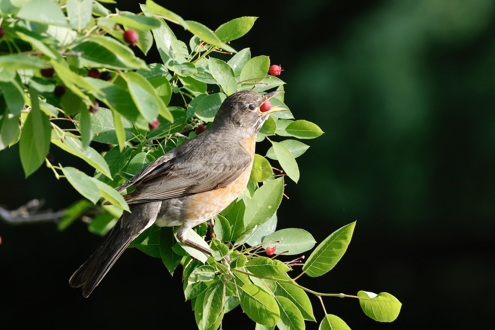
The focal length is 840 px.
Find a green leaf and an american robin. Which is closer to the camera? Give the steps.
Green leaf: at (34, 137), depth ≈ 53.9 cm
American robin: at (186, 184), depth ≈ 79.7 cm
Depths: 53.9 < 79.7
Answer: green leaf
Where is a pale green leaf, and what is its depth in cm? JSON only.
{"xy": [329, 251], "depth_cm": 67.1}
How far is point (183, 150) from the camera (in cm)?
79.4
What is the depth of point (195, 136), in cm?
80.0
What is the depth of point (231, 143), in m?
0.836
